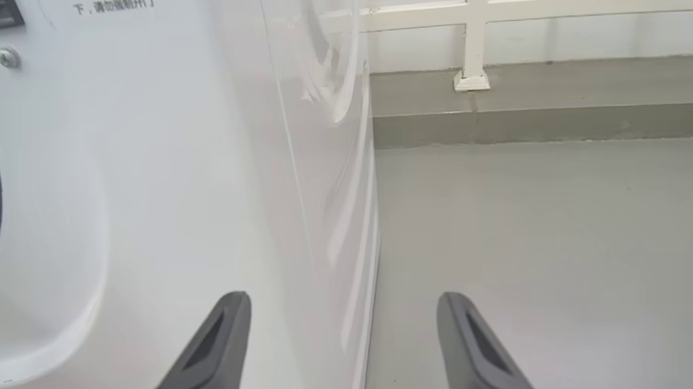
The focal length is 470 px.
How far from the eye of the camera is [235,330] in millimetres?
89

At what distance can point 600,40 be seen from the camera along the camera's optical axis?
43.02 inches

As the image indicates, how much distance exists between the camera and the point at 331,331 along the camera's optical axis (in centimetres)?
34.3

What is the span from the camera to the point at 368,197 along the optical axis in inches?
23.74

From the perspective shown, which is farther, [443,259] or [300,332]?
[443,259]

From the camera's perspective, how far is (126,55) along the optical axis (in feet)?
0.56

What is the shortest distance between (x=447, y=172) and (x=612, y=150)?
328mm

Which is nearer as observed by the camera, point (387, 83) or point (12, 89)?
point (12, 89)

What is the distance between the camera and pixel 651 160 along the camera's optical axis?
0.90 m

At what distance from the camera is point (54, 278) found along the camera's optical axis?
275 millimetres

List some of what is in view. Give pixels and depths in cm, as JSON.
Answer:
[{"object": "white railing", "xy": [581, 0], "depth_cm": 95.4}]

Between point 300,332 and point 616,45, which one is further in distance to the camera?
point 616,45

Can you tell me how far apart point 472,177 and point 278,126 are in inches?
28.92

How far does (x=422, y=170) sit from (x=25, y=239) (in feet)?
2.51

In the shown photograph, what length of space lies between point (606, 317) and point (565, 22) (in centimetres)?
73.3

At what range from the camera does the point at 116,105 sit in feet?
0.60

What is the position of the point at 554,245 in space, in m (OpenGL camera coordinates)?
(0.324, -0.079, -0.738)

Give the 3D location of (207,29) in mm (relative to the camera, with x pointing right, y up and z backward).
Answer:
(-49, 58, -165)
